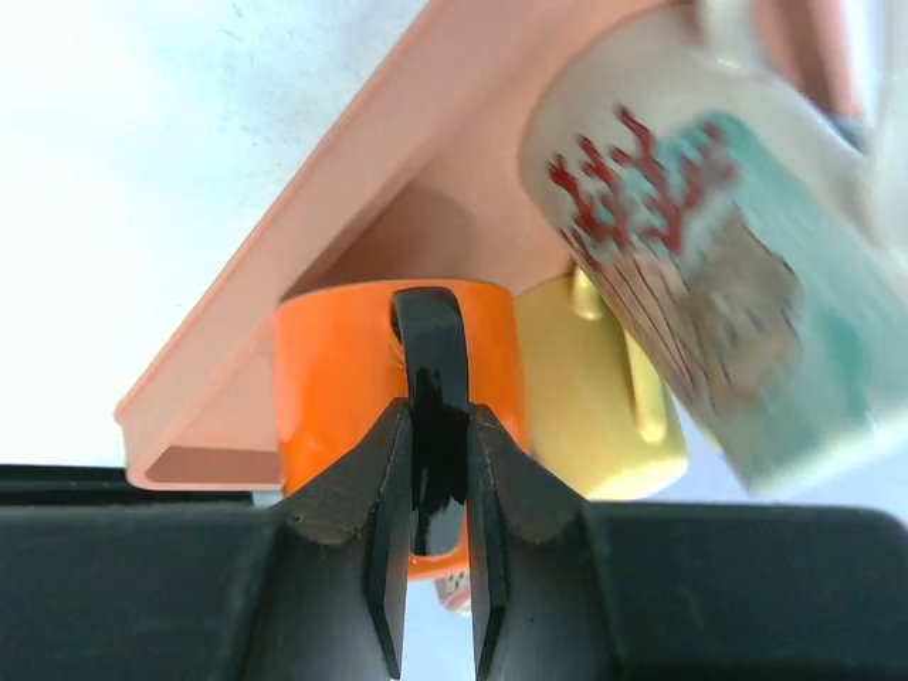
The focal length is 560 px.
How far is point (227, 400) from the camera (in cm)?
28.1
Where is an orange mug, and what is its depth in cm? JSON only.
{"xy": [338, 353], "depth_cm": 14.5}
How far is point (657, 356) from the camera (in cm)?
17.2
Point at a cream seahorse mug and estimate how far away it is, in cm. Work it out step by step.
Position in the image: (727, 223)
Edges: (571, 248), (888, 248)
Size in pixels = 888 - 571 = 317 px
True size ~ 8.9 cm
Distance from the camera = focal length * true size / size in pixels = 560 * 8.9 / 317 = 15.7 cm
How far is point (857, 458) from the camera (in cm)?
12.7
